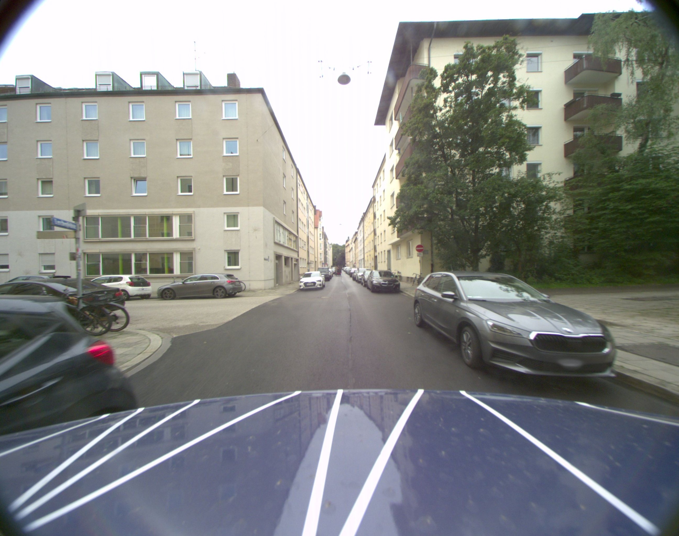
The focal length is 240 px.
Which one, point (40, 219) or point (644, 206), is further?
point (40, 219)

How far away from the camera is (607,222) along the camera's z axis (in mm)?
13281

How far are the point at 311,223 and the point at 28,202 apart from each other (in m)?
33.8

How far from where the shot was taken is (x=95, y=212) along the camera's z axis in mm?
17436

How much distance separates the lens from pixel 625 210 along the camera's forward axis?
1199 cm

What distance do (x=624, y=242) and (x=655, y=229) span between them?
48.4 inches

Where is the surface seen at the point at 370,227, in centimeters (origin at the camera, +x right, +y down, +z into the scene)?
(593, -869, 4739)

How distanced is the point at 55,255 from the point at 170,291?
1295 cm

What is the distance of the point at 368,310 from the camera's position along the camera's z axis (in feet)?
30.4

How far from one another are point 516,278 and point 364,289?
31.8ft

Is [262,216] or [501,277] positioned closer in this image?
[501,277]

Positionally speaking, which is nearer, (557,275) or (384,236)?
(557,275)

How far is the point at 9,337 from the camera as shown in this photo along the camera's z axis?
4.67 feet

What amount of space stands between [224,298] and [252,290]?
454 centimetres

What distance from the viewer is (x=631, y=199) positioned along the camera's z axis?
12.5 metres

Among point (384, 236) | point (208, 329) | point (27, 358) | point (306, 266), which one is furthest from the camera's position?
point (306, 266)

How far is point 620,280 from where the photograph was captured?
13.1 meters

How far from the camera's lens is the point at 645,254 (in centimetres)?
1294

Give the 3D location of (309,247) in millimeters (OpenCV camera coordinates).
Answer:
(-5609, -4117, 42213)

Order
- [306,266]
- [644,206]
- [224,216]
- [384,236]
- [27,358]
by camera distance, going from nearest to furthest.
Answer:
[27,358], [644,206], [224,216], [384,236], [306,266]

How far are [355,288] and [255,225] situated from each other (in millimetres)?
8884

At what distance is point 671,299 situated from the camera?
9.01m

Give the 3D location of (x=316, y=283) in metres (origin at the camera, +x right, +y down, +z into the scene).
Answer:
(-1.81, 0.92, 17.81)
